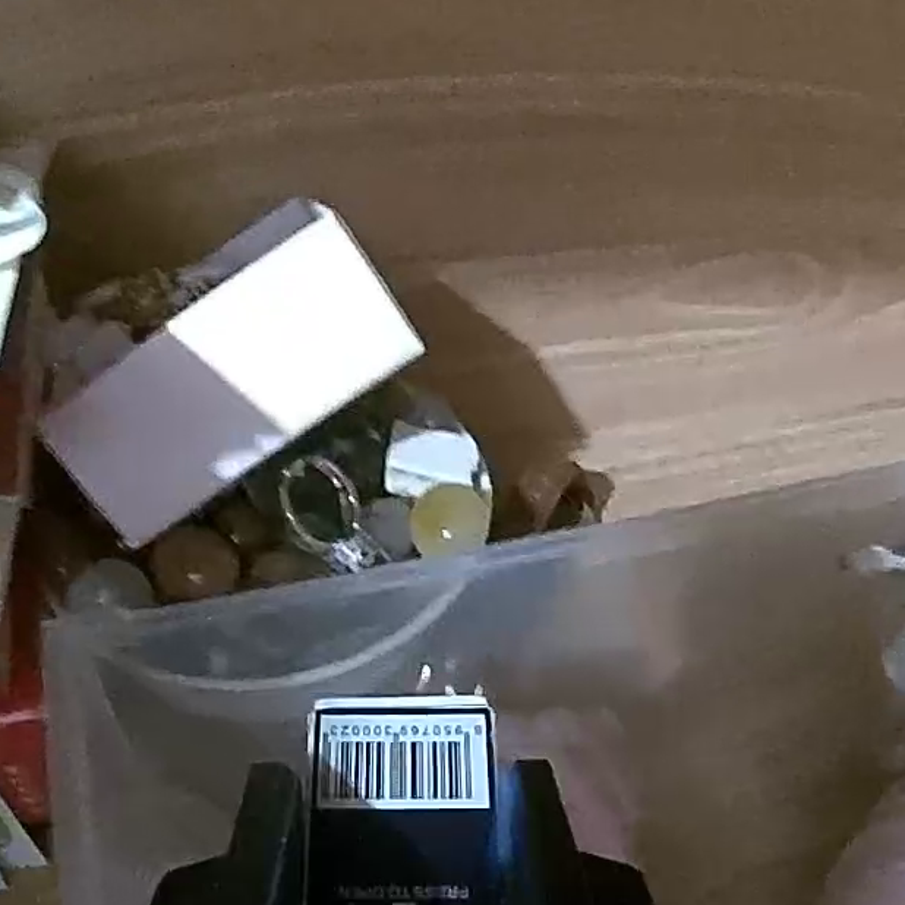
After spinning the image half a turn, is the tipped pink box at (x=229, y=388) on the left-hand side?
Options: no | yes
no
Was the camera aimed too far right to have the tipped pink box at (x=229, y=388) centred?
Options: no | yes
yes
